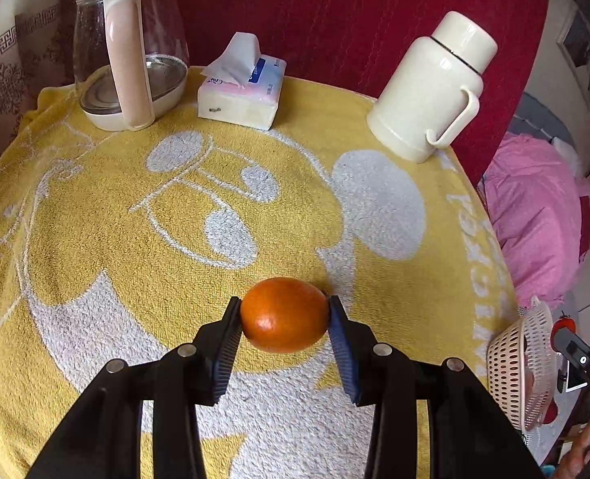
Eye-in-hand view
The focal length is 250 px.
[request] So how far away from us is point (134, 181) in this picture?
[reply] 0.199 m
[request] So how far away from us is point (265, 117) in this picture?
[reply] 0.265 m
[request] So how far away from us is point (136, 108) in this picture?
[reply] 0.172 m
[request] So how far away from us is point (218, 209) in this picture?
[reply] 0.213 m
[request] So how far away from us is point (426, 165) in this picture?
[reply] 0.358 m
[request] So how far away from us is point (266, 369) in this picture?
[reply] 0.170 m
